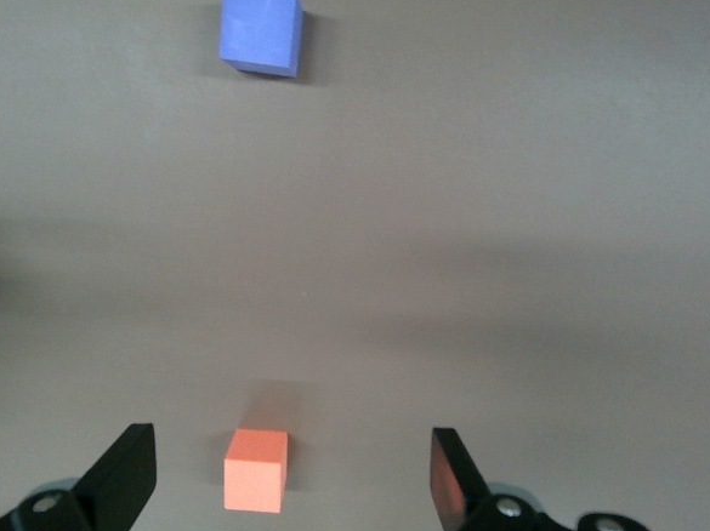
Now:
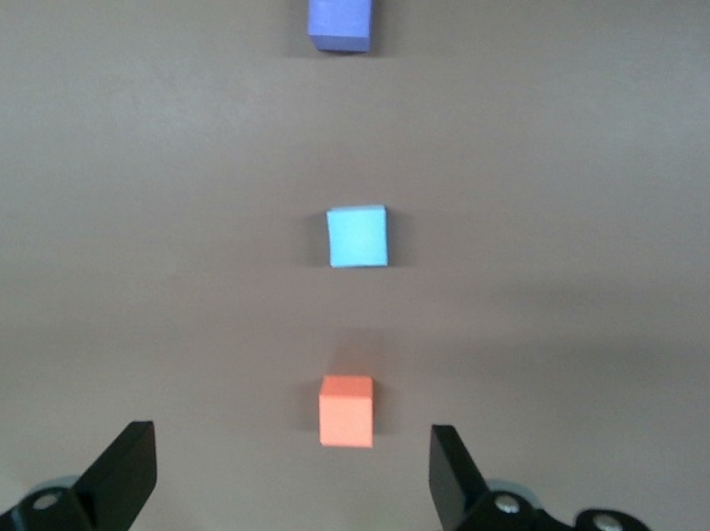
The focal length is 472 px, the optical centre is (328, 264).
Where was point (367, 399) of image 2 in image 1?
[278, 462]
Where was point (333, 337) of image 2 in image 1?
[246, 388]
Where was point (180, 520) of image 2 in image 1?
out of view
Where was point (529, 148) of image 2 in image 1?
[469, 200]
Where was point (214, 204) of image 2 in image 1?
[113, 236]
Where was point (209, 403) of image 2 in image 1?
hidden
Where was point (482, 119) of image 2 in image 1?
[420, 164]
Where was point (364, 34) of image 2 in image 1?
[285, 63]
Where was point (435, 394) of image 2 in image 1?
[354, 451]
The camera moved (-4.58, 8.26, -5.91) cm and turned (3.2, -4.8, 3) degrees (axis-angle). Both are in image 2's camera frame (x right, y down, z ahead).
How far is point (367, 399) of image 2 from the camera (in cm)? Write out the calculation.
In image 1: (278, 462)
Lens distortion: small
With the camera's turn undone = (278, 462) rotated by (-3.2, 4.8, -3) degrees = (328, 494)
Shift in y = 494 - 399 = 95 px
Pixels from centre = 494 - 264 = 230 px
Depth = (focal length * move down - pixels from centre * move ahead) / shift = (472 * 8.26 - 230 * (-5.91)) / 95 = (3898.72 - (-1359.3)) / 95 = 5258.02 / 95 = 55.3 cm
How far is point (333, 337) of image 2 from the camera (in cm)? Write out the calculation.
In image 1: (246, 388)
Lens distortion: small
With the camera's turn undone = (246, 388) rotated by (-3.2, 4.8, -3) degrees = (293, 418)
Shift in y = 418 - 337 = 81 px
Pixels from centre = 418 - 264 = 154 px
Depth = (focal length * move down - pixels from centre * move ahead) / shift = (472 * 8.26 - 154 * (-5.91)) / 81 = (3898.72 - (-910.14)) / 81 = 4808.86 / 81 = 59.4 cm
